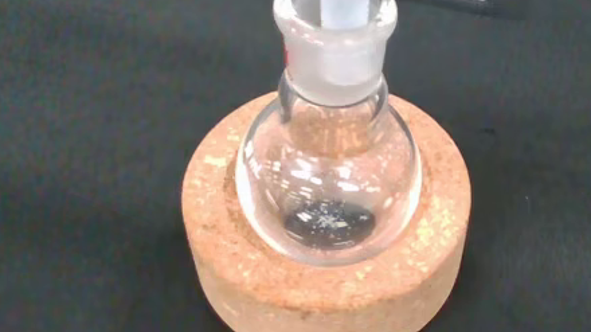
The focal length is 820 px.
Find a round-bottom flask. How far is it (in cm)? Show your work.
Pixel: (327, 160)
Edges: (264, 110), (410, 133)
Size in the image = √((410 − 264)² + (133 − 110)²) = 148 px
True size ≈ 3.8 cm
Depth = focal length × true size ÷ size in the image = 820 × 3.8 ÷ 148 = 21.1 cm
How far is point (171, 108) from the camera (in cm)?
27.4
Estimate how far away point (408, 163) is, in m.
0.22
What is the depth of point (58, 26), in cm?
29.4
